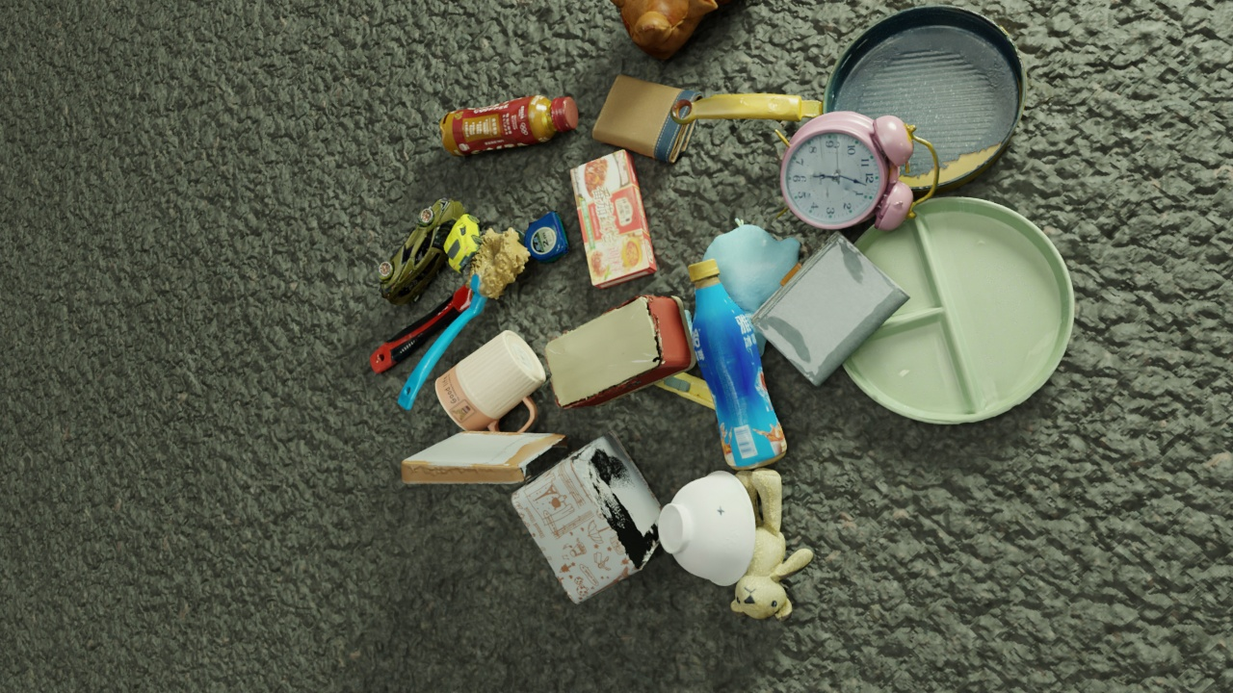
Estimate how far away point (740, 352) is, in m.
0.890
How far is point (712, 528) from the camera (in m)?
0.878
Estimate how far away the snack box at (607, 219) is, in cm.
105.1
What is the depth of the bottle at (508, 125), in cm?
110.8
